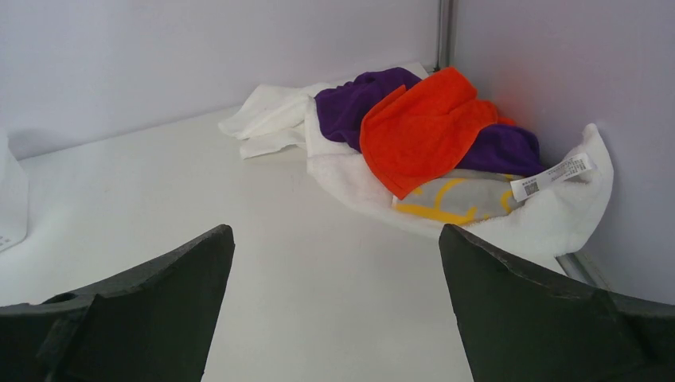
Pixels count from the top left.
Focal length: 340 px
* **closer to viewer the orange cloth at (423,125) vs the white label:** white label
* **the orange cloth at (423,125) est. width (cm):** 20
